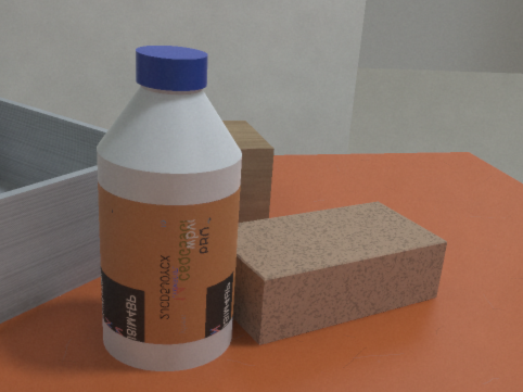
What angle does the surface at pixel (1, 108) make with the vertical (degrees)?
1

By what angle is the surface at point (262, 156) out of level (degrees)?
90

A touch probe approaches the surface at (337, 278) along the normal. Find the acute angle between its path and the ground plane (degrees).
0

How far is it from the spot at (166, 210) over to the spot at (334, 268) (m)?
0.103

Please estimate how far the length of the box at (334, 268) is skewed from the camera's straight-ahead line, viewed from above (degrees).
59

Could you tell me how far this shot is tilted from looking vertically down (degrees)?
69

